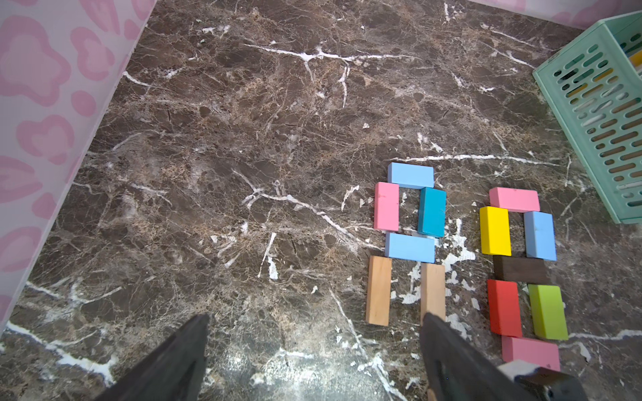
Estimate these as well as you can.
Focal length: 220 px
Operator: gripper to the pink block near (520,201): go left or go right?
Robot: right
Operator: Tell me how much farther the gripper must advance to line up with the teal block near (433,196). Answer in meters.
Robot: 0.213 m
Operator: lateral offset of the pink brick near (386,191) from the end effector's fingertips. Answer in meters.
Robot: right by 0.099 m
Operator: How much does the wrist need to advance for the fingertips to be even with the yellow brick near (493,216) (meters)?
Robot: 0.202 m
Operator: find the forward offset of the pink brick near (386,191) from the fingertips along the tool axis
Answer in meters.
Robot: 0.214 m
Operator: Determine if the yellow brick near (493,216) is positioned left of the end effector.
Robot: nope
Operator: What's the along-axis gap between the gripper tips and the pink block near (520,201) (meters)?
Robot: 0.218 m
